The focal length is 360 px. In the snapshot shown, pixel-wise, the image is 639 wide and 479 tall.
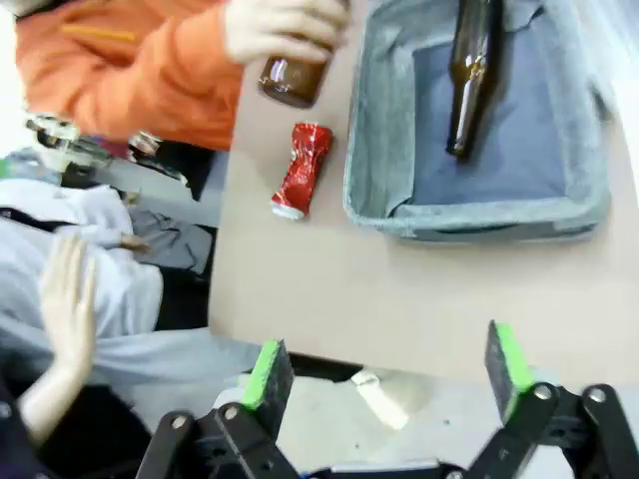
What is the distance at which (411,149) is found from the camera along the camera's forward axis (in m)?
0.369

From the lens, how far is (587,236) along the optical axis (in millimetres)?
253

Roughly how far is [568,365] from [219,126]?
0.768m

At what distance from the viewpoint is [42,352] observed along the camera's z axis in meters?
0.408

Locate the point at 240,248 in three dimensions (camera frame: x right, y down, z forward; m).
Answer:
(-0.118, 0.006, 0.533)

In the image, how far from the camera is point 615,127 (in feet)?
0.794

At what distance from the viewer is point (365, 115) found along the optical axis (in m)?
0.361

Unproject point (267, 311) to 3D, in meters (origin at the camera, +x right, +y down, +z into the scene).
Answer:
(-0.070, 0.090, 0.477)

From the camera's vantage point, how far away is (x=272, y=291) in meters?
0.477

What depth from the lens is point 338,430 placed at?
1.224 m

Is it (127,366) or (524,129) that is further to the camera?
(127,366)

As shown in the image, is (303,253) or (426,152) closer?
(426,152)

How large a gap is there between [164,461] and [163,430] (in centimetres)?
1.2

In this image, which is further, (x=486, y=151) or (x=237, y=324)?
(x=237, y=324)

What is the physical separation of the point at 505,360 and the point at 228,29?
1.159 ft

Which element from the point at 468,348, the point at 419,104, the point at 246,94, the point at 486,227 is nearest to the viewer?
the point at 486,227

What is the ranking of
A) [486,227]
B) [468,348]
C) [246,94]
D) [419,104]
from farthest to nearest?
1. [246,94]
2. [419,104]
3. [468,348]
4. [486,227]

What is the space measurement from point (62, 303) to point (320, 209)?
0.348m

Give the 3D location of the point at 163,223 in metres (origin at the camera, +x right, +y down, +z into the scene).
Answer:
(-0.548, -0.077, 1.191)

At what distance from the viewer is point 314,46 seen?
0.293 metres

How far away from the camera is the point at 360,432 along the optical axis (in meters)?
1.172

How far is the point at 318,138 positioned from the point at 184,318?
404mm

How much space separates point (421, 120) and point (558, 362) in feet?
0.914
